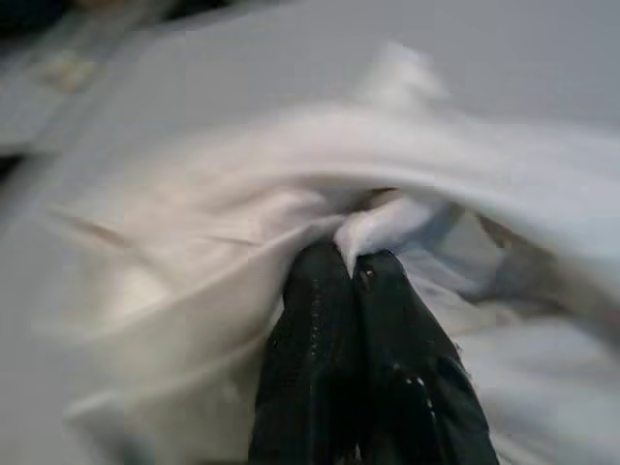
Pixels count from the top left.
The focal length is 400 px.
**Question:** what is distance of the spot at (491,262) to the camera
(Unit: cm) Round it. Leave out the unit.
**Answer:** 10

**Question:** From the camera, how far is the spot at (380,279) (cm)? Round it. Leave out the unit.
**Answer:** 7

**Question:** From where the camera stands, is the spot at (258,339) or the spot at (464,277) closer?
**Answer:** spot at (258,339)

**Question:** Depth of the spot at (384,327) from the viewer (cm)? Round it. Leave out the unit.
**Answer:** 6

**Question:** What's the depth of the spot at (341,308) in this frame (cm)? Round it. Leave out the unit.
**Answer:** 7

**Question:** Can you tell how far the spot at (255,339) is from the camera (cm)? Round it. Leave out the unit.
**Answer:** 8

**Question:** What's the distance between the spot at (384,327) and the spot at (380,279) (cm)? Round it. Leave out the unit.
**Answer:** 1

